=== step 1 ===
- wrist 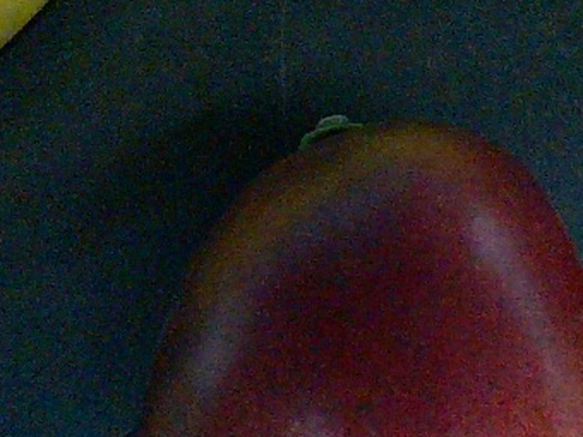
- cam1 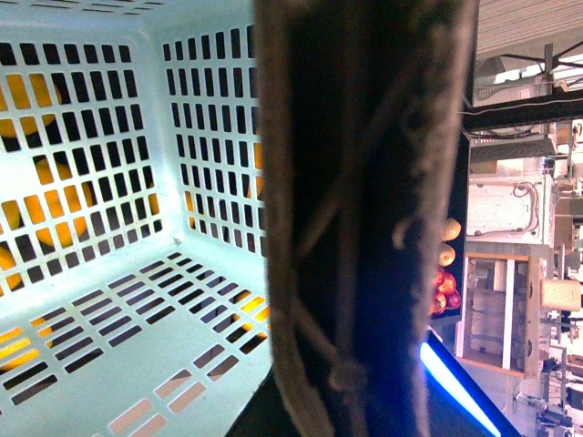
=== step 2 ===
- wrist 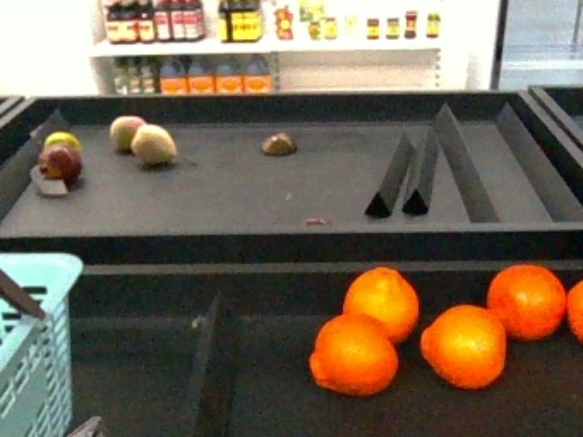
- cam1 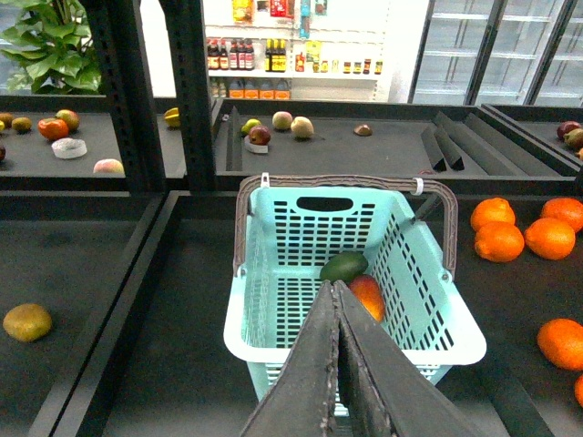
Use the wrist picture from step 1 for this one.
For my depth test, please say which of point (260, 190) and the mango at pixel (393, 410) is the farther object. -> Point (260, 190) is more distant.
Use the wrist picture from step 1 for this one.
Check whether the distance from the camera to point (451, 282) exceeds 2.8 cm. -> yes
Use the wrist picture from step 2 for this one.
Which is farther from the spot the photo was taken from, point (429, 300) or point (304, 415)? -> Farther: point (429, 300)
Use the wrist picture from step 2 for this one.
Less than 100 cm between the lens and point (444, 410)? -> yes
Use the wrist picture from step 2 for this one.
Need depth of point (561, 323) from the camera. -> I'd say 84.9 cm.
